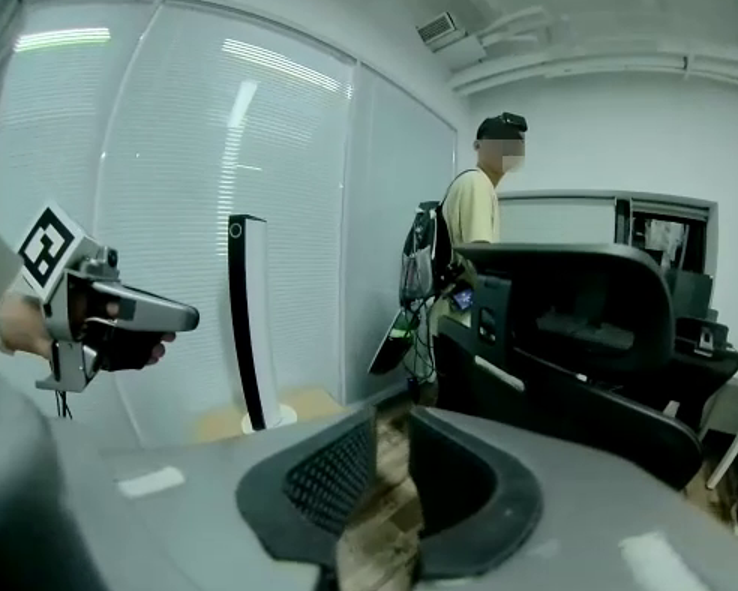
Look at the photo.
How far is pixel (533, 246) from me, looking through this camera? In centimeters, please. approx. 18 cm
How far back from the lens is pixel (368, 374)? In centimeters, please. approx. 154 cm
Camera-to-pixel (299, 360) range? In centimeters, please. approx. 120 cm
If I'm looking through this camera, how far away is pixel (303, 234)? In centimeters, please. approx. 110 cm
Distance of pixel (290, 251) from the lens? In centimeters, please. approx. 107 cm
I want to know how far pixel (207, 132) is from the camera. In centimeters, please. approx. 73 cm
